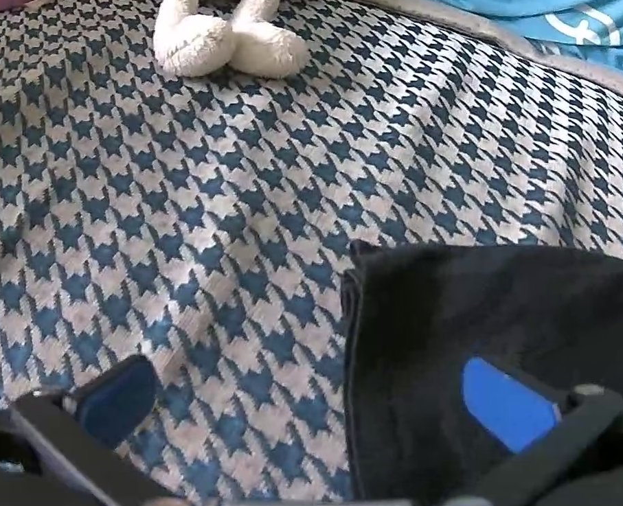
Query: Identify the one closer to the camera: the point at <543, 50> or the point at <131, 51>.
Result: That's the point at <131, 51>.
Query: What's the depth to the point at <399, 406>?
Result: Its depth is about 193 mm.
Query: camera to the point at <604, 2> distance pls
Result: About 373 mm.
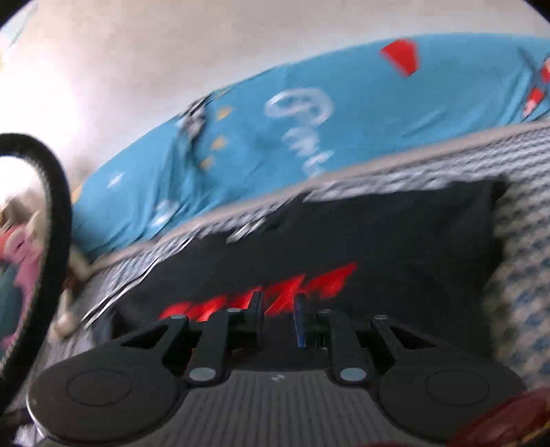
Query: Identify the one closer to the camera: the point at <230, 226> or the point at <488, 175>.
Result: That's the point at <488, 175>.
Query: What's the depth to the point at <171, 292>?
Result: Its depth is about 301 mm.
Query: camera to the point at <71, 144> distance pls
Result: About 436 mm.
